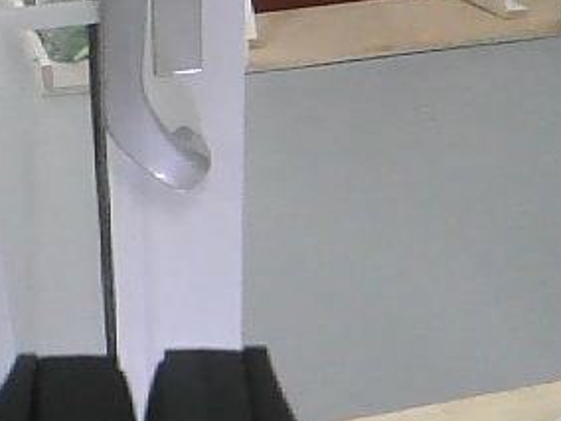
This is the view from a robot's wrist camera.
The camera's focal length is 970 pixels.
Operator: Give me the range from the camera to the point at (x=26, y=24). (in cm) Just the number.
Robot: 48
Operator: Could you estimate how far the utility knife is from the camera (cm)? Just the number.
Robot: no utility knife in this image
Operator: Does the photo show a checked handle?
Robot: no
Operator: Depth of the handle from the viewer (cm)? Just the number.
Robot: 48
